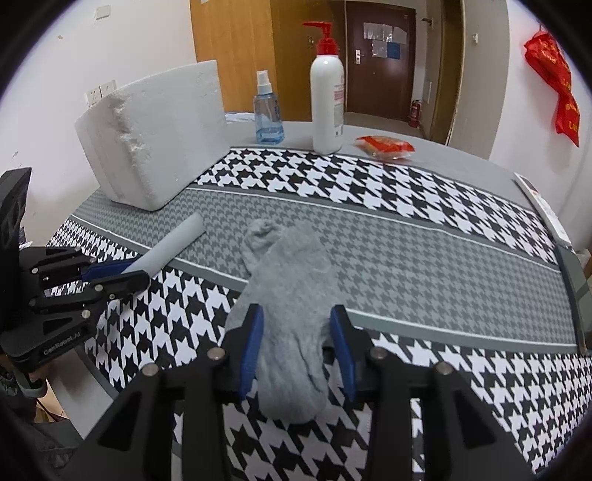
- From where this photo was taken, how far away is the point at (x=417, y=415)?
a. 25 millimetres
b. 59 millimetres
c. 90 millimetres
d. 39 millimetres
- c
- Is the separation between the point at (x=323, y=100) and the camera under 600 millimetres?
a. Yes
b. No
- a
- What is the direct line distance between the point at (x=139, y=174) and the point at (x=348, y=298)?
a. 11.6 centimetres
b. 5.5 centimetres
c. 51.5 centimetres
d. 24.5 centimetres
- d
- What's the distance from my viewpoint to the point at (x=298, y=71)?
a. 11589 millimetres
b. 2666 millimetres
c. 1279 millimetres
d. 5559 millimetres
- c
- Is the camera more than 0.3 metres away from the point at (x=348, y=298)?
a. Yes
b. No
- b
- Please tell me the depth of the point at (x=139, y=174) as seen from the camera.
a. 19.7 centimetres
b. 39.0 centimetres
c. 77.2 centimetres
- a
